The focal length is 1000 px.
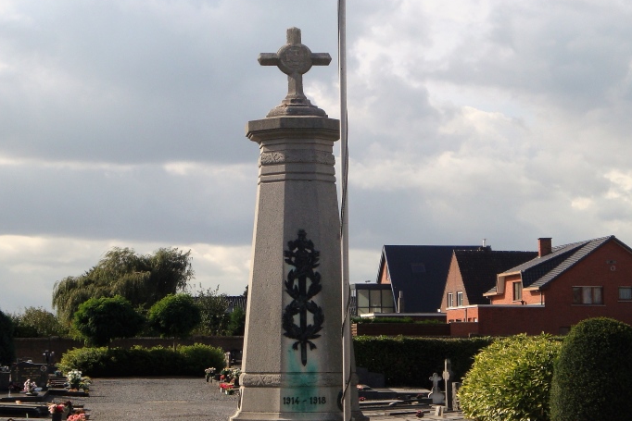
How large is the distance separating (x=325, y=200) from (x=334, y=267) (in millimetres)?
735

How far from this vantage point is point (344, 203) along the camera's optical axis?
7.49 m

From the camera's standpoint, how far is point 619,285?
51.1 metres

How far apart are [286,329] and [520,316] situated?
132 feet

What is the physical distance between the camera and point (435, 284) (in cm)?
6787

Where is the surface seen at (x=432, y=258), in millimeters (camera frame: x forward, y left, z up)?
(69265, -8071, -3345)

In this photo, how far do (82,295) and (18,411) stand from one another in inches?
1642

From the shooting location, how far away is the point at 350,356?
24.9ft

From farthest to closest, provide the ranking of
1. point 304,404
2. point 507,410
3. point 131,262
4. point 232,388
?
point 131,262 → point 232,388 → point 507,410 → point 304,404

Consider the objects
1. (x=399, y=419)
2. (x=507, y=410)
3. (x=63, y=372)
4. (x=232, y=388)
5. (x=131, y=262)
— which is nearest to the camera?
(x=507, y=410)

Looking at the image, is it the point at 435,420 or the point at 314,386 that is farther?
the point at 435,420

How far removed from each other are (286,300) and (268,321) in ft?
0.99

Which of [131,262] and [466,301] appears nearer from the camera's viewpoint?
[466,301]

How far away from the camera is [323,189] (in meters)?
10.8

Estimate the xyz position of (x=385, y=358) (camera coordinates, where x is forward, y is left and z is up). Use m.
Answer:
(39.33, -2.76, -5.85)

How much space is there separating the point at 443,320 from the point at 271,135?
5184cm

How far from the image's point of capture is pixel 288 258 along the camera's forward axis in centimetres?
1052

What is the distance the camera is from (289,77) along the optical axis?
36.9ft

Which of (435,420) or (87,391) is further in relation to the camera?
(87,391)

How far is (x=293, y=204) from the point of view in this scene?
10.6m

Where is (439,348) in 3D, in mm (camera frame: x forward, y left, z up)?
(39537, -4905, -5475)

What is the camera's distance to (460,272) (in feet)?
194

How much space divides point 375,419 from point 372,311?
44.4 meters
